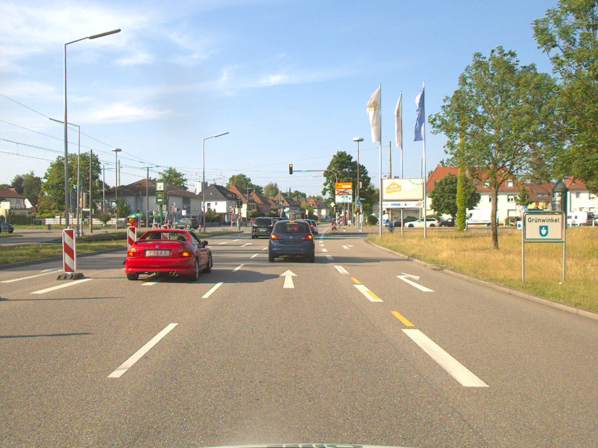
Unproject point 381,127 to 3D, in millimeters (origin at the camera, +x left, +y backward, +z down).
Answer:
(-6170, -45565, -6930)

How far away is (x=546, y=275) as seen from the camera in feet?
50.5

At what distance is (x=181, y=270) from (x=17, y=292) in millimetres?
3472

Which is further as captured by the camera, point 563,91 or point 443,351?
point 563,91

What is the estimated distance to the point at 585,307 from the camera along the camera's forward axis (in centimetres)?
1071

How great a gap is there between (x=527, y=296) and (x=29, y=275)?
1195cm

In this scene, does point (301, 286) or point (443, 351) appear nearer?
point (443, 351)

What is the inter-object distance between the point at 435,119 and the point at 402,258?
993 centimetres

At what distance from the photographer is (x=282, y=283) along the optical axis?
1442 centimetres

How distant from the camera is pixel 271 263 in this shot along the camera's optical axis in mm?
20720

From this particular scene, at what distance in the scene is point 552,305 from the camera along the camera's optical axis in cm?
1154

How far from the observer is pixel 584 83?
1859cm

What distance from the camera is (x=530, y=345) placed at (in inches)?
302

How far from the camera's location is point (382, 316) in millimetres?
9670

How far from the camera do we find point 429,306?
10.9 metres

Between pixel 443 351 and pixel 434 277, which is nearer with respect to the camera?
pixel 443 351

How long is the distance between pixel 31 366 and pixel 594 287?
36.2ft

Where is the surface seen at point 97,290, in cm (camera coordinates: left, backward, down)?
(418, -1240, 132)

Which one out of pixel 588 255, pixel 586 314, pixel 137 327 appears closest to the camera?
pixel 137 327

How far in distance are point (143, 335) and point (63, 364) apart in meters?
1.66

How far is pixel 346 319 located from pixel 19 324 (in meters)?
4.72

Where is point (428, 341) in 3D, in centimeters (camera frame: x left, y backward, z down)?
(-164, -770, 142)

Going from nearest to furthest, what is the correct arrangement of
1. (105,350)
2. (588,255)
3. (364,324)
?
(105,350) < (364,324) < (588,255)
